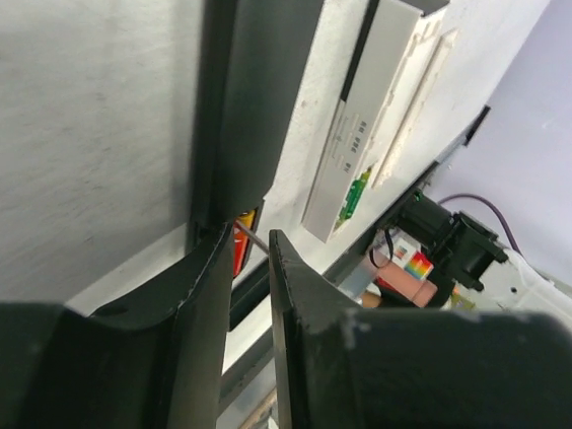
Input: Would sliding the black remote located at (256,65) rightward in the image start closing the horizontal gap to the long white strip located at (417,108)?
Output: Yes.
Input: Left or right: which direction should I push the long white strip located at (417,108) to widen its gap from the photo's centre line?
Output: Right.
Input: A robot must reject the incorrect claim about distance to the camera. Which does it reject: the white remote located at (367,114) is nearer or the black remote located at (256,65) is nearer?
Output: The white remote is nearer.
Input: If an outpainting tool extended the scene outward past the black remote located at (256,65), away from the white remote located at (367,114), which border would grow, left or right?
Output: Left.
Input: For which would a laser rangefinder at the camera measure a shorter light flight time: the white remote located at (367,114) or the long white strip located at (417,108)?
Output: The white remote.
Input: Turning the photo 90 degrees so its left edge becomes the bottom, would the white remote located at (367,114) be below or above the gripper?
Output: Above.
